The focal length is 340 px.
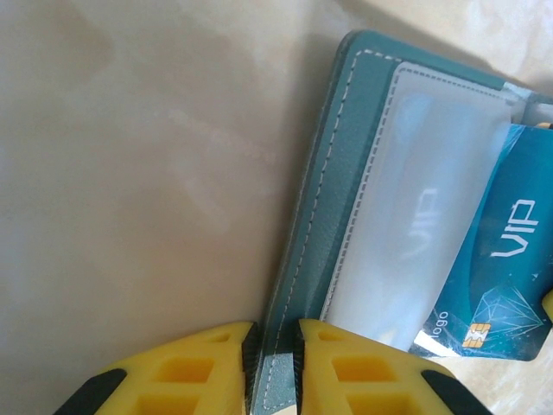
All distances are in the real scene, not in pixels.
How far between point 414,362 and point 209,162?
5.6 cm

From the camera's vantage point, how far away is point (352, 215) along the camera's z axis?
0.278 feet

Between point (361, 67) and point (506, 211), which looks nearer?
point (361, 67)

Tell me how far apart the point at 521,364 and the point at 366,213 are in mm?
193

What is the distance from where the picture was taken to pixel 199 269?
0.076m

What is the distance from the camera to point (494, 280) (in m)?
0.119

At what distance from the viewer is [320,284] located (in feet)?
0.291

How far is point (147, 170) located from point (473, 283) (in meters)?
0.114

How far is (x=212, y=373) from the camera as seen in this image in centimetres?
6.2

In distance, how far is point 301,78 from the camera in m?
0.070

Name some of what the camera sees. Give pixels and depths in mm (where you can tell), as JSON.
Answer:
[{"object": "frosted clear sleeve", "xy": [415, 216]}, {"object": "teal-blue folding card holder", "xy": [315, 225], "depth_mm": 81}]

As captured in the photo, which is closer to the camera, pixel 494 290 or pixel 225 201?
pixel 225 201

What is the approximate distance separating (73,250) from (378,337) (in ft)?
0.307

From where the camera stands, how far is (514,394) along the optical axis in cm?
21.8

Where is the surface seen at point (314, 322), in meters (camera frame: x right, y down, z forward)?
(0.011, 0.028, 0.085)

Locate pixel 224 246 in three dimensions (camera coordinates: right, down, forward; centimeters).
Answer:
(-1.1, 0.8, 7.7)

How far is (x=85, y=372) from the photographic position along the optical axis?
73 millimetres

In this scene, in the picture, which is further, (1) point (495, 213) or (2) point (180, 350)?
(1) point (495, 213)
